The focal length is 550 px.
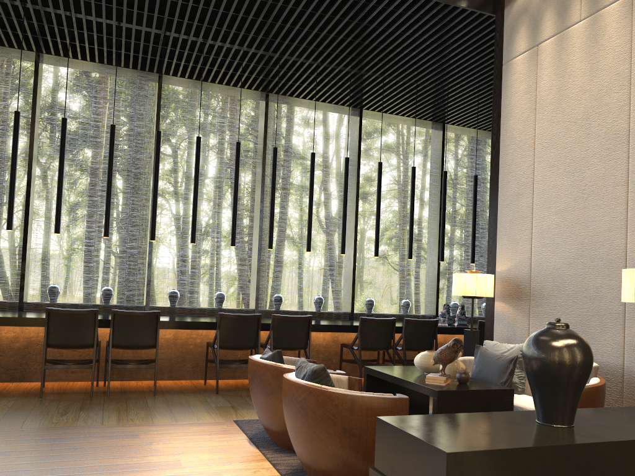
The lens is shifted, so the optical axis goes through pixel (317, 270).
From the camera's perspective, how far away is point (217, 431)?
414cm

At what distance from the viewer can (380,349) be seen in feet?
21.0

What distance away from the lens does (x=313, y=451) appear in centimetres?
290

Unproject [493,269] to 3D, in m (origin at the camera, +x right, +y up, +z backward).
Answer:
(1.71, 0.01, -5.32)

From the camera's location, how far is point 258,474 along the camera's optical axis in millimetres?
3222

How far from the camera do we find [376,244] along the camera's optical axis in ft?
23.7

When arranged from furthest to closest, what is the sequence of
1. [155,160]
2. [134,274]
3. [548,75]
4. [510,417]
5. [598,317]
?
[134,274] > [155,160] > [548,75] > [598,317] > [510,417]

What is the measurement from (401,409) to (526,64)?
370 cm

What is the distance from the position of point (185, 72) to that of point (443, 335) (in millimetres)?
5055

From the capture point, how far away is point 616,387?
3966mm

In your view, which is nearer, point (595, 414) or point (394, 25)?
point (595, 414)

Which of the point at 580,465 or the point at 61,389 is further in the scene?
the point at 61,389

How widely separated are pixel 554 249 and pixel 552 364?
2.41 metres

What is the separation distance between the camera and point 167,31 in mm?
6320

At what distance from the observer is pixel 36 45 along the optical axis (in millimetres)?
6901

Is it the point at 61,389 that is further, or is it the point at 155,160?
the point at 155,160

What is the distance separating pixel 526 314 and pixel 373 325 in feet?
6.16

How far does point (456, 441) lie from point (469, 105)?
273 inches

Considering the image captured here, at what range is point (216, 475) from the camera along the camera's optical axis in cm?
318

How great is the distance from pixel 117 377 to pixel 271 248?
2.29 m

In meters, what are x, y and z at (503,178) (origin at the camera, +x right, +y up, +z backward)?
(1.78, 0.88, -5.26)

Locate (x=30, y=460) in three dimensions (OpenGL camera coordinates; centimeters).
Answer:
(-172, -114, -329)

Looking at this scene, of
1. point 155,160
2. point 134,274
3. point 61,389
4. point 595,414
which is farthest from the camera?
point 134,274
